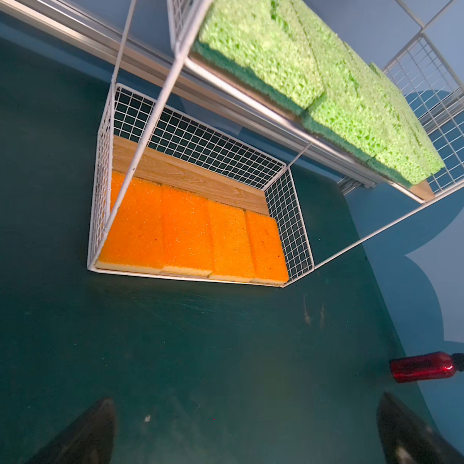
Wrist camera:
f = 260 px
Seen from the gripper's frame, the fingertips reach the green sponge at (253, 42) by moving 0cm right, 11cm up and 7cm forward.
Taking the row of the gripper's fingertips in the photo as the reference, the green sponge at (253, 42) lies above it.
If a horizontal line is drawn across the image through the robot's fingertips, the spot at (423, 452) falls below it.
